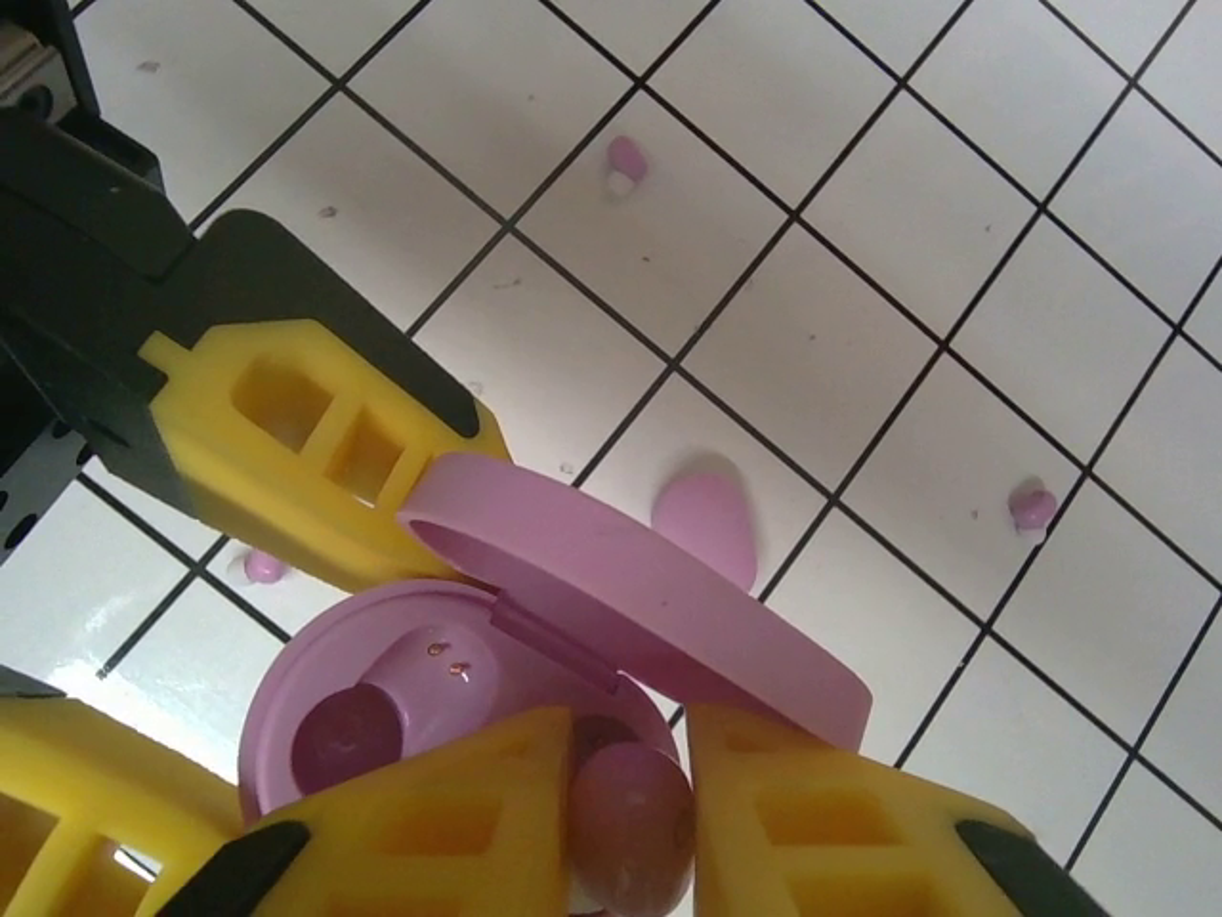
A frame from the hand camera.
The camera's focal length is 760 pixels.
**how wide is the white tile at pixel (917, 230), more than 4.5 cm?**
Yes.

